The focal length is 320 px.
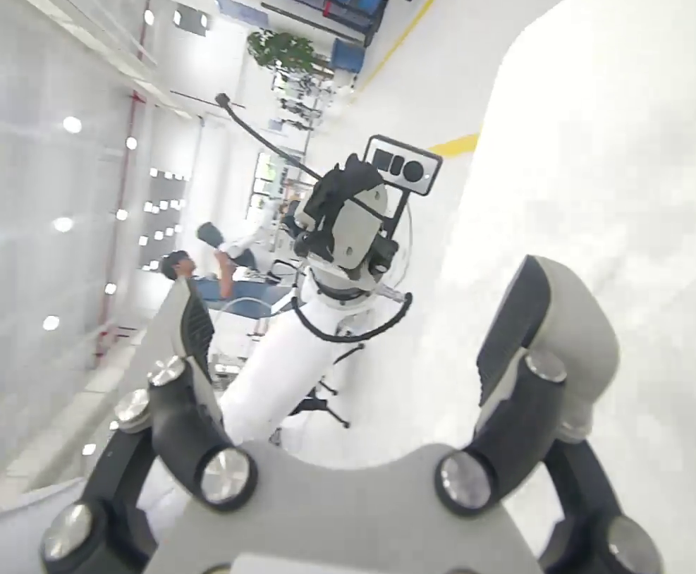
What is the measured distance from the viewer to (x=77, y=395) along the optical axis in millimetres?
5786

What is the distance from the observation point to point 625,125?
266 mm

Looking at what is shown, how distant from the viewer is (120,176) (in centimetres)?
576.5

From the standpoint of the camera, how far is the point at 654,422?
0.722ft

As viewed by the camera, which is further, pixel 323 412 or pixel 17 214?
pixel 17 214

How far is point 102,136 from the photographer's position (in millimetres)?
5191

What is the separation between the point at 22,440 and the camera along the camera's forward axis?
4.958 meters

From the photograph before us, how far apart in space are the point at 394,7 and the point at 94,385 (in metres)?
7.908

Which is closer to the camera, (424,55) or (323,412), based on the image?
(424,55)

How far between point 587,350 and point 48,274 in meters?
6.594

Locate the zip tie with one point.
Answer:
(258, 137)

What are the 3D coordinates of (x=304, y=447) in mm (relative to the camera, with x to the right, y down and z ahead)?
(-491, 1769, 3729)

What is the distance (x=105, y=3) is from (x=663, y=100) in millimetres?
7069

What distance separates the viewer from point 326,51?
4968 mm

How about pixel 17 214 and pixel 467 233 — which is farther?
pixel 17 214

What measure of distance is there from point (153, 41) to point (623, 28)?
788.1 centimetres

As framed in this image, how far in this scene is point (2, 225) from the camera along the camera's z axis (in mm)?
3986

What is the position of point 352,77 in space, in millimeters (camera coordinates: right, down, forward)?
(75, -3688, 5101)
